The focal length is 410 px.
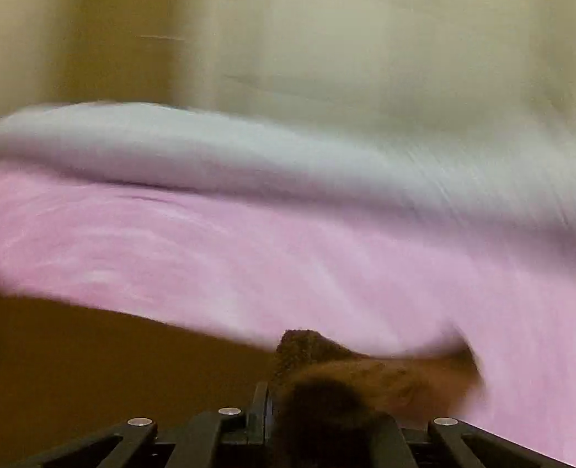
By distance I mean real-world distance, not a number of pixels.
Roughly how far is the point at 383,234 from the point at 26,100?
7.417 ft

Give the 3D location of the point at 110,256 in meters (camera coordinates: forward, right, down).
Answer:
(0.519, -0.238, 0.025)

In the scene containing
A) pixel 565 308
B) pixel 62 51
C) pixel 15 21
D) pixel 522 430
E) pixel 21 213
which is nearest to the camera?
pixel 522 430

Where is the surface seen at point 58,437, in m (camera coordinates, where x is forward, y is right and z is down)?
(0.209, -0.147, 0.123)

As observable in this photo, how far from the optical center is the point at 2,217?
0.62 metres

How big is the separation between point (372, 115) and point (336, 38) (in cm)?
45.3

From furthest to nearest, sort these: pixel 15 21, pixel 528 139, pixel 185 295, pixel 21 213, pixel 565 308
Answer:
pixel 15 21, pixel 528 139, pixel 21 213, pixel 565 308, pixel 185 295

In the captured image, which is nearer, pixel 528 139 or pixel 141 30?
pixel 528 139

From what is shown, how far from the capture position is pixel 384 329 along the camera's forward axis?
430 millimetres

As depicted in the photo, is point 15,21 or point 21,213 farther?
point 15,21

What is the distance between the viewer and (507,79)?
1.99 metres

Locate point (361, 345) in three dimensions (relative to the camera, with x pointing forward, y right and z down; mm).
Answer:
(397, 74, 110)

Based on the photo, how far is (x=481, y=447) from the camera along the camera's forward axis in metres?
0.07

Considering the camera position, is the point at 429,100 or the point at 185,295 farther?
the point at 429,100

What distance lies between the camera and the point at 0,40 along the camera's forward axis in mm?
1633

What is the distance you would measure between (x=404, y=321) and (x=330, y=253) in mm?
189

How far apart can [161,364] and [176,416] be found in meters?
0.06

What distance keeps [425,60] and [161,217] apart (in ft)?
6.12

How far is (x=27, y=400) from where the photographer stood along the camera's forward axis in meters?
0.23

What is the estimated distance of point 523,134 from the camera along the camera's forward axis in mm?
1173

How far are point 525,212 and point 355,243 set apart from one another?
0.41m

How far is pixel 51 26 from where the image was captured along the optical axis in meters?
1.95

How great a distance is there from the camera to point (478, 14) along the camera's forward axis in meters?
1.90
